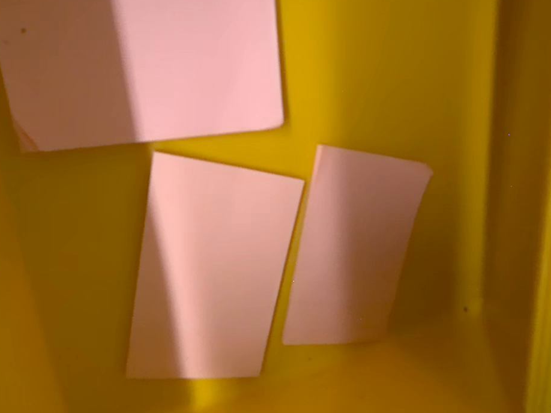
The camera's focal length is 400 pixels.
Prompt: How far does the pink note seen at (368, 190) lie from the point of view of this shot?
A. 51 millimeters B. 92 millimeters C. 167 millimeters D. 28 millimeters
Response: C

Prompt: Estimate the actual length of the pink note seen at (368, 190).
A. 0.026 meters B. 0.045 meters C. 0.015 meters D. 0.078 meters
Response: D

